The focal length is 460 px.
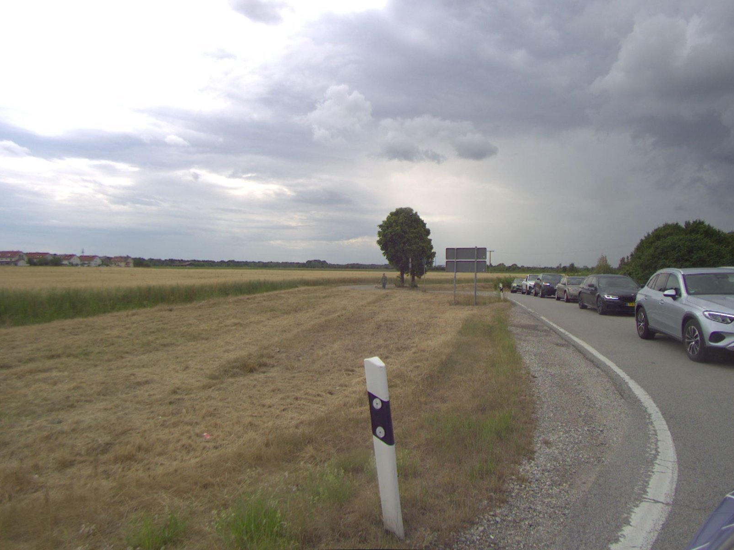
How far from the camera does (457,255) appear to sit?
77.9 feet

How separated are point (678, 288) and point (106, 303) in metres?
17.8

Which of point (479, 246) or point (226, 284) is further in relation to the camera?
point (226, 284)

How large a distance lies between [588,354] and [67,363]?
935 cm

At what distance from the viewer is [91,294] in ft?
54.6

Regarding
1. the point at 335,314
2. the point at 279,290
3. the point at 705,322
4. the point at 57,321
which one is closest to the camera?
the point at 705,322

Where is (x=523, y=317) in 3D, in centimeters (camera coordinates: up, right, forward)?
(-139, 536, 1549)

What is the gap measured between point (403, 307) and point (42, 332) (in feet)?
44.3

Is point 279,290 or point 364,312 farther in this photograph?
point 279,290

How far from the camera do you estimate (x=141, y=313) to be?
16.1 meters

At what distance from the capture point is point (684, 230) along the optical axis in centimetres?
5120

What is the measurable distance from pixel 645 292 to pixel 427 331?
208 inches

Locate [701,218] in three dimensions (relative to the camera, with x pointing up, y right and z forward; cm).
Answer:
(625, 3877, 5203)

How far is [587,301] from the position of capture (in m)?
19.1

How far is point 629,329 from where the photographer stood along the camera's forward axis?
38.9 ft

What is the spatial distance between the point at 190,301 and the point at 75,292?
18.2 ft

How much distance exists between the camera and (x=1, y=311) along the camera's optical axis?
13309 mm

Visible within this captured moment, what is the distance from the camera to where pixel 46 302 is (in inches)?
562

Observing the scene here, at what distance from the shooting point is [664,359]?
7.84 metres

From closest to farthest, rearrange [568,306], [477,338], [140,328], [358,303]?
[477,338], [140,328], [568,306], [358,303]

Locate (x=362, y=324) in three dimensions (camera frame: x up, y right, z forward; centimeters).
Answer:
(-143, -14, 1367)

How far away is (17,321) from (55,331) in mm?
3074

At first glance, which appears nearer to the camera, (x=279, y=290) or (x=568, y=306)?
(x=568, y=306)
